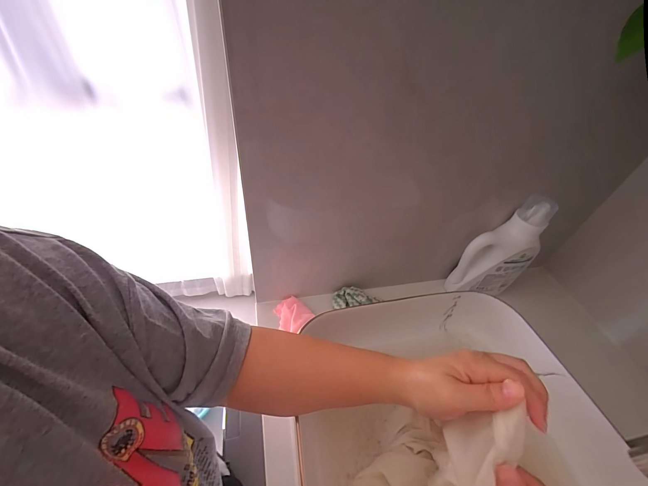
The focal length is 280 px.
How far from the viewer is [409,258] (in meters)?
0.589

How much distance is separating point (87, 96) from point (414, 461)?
1411 mm

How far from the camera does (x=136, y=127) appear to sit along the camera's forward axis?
1.202m

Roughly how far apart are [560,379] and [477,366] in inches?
10.91

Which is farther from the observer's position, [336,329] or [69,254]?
[336,329]

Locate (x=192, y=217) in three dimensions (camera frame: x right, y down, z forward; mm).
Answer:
(-690, -134, 1484)

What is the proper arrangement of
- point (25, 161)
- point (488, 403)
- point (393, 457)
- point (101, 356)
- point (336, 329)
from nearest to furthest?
point (101, 356), point (488, 403), point (393, 457), point (336, 329), point (25, 161)

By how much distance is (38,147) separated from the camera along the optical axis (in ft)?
3.748

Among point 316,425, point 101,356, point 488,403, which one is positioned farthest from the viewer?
point 316,425

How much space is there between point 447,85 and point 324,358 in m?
0.354

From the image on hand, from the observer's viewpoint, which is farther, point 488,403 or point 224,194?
point 224,194

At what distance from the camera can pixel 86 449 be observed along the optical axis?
182mm

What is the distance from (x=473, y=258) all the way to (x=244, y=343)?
47.0 centimetres

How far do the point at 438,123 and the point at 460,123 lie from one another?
0.036 metres

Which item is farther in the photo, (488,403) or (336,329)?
(336,329)

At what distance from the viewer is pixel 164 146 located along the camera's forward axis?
1.264 m

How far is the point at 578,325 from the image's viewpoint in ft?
2.037

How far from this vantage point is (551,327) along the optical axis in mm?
603

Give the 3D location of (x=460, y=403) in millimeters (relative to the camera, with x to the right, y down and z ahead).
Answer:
(121, 142, 250)

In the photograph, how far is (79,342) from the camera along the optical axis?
0.199 m

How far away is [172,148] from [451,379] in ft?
4.597

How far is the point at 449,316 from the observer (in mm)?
515

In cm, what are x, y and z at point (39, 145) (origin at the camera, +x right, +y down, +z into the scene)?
(-113.8, -39.1, 113.6)
